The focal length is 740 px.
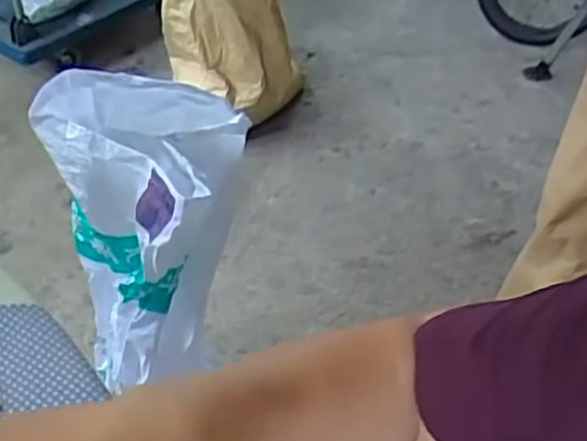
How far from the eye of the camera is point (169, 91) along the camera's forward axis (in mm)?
1033

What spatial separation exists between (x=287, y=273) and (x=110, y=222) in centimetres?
72.8

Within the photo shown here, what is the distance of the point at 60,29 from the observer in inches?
93.77

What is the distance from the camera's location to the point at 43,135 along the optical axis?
0.909 metres

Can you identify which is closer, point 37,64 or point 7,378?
point 7,378

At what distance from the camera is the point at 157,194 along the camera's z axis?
896 millimetres

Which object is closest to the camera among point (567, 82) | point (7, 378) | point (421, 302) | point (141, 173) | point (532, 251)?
point (7, 378)

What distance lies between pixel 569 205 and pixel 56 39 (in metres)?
1.747

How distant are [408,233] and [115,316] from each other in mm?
906

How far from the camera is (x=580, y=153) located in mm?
1189

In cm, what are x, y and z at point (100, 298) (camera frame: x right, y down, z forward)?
(-31.0, 12.4, 115.9)

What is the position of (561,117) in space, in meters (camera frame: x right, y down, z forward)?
(0.721, -0.270, 2.169)

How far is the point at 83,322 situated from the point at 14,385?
120.3 cm

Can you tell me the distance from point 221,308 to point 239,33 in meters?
0.717

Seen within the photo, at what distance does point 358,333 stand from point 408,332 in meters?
0.032

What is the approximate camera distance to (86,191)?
0.946m

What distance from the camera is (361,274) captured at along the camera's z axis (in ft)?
5.507

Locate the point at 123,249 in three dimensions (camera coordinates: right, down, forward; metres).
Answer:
(-0.241, 0.040, 1.032)

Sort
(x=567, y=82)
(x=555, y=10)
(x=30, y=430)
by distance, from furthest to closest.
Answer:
(x=555, y=10), (x=567, y=82), (x=30, y=430)

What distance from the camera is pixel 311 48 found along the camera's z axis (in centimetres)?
255.5

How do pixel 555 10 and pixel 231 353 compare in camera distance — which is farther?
pixel 555 10

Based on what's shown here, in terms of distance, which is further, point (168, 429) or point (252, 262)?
point (252, 262)

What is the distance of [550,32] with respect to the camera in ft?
8.412
